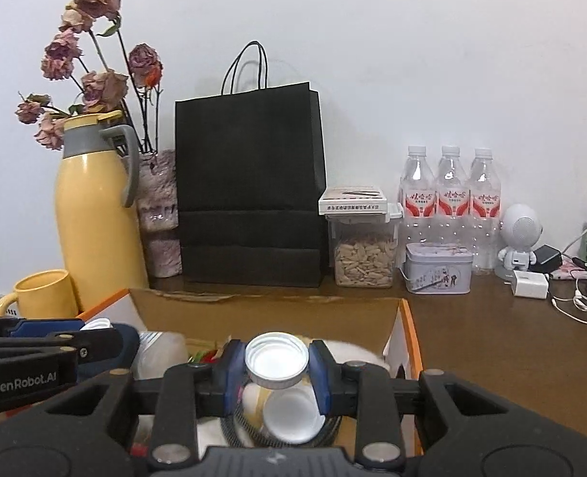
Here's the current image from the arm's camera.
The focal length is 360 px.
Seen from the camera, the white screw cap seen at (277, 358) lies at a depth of 137 millimetres.
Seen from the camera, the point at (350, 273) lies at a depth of 560 millimetres.
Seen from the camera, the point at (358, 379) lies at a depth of 95 millimetres.
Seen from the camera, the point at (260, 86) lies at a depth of 637 millimetres.
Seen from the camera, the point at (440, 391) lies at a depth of 77 millimetres.
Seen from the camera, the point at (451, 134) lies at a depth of 582 millimetres.
